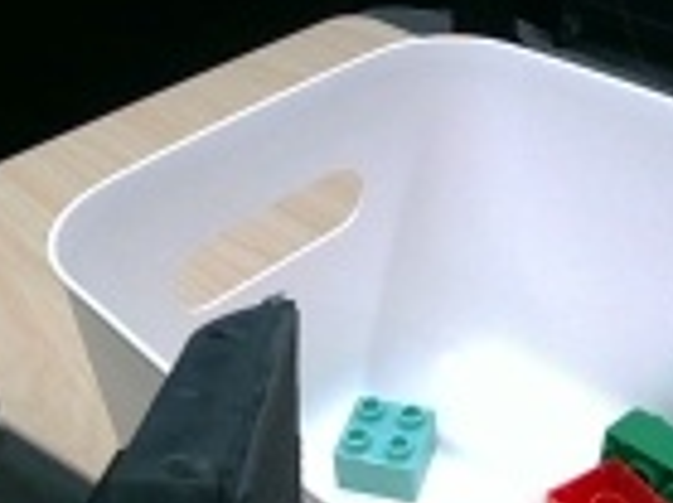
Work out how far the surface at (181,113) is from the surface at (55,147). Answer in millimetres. 78 millimetres
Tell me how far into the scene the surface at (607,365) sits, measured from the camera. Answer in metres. 0.396 metres
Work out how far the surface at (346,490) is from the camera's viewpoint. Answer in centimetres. 39.6 centimetres
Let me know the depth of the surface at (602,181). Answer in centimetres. 35.9 centimetres
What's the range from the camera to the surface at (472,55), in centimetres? 37.3 centimetres
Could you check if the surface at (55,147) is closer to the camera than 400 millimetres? no
